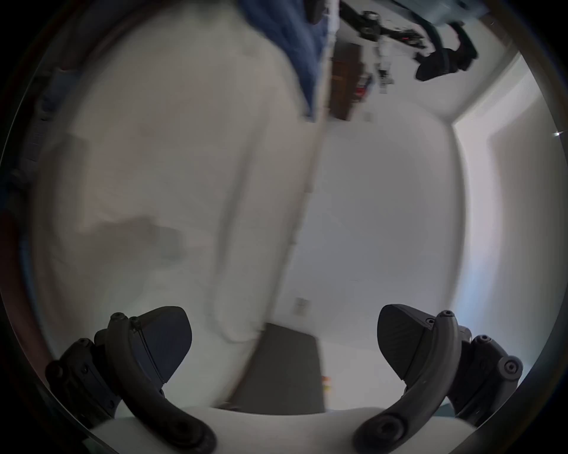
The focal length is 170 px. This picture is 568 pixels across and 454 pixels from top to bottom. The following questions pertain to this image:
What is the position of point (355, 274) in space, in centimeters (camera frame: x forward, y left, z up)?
(109.7, -50.7, -33.7)

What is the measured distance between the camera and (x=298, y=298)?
1.120 metres

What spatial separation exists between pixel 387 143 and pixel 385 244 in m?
0.915

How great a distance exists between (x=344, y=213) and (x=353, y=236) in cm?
18.4

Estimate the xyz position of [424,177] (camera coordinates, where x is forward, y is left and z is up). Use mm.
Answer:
(1141, -1278, 459)

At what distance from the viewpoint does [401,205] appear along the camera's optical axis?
1132 mm

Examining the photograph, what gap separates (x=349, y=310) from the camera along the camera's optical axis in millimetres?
1060

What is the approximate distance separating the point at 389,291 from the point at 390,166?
102.5 cm

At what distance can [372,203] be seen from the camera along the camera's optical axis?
1179 millimetres

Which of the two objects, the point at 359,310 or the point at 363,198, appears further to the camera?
the point at 363,198

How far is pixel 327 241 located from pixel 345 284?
337 mm

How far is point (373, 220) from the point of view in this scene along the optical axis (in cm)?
115.4

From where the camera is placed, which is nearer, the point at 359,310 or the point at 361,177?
the point at 359,310

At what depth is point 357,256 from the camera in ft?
3.676

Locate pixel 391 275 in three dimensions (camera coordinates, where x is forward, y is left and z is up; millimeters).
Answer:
(1051, -793, -358)

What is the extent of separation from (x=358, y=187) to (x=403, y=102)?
116.5 cm

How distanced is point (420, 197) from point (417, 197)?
4.4cm

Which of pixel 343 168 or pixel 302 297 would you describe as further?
pixel 343 168

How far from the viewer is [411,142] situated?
116.6 cm

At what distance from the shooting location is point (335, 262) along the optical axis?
1.139 meters

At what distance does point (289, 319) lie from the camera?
1.094 m
